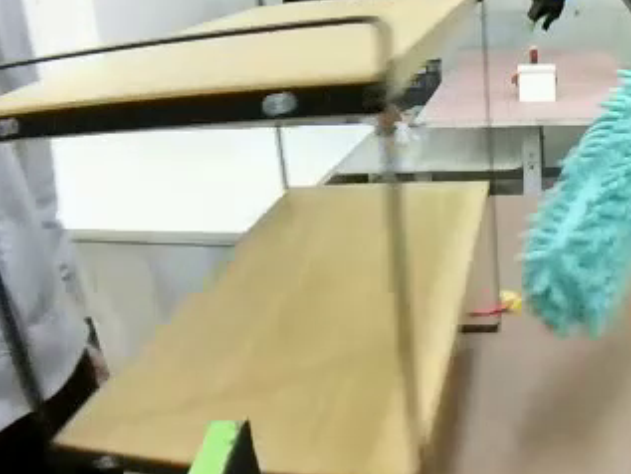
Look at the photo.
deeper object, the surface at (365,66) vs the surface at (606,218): surface at (606,218)
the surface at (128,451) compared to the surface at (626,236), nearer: surface at (128,451)
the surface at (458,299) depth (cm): 45.4
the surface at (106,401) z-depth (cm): 40.3
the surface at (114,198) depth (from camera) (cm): 132.6
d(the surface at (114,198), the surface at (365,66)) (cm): 114.9
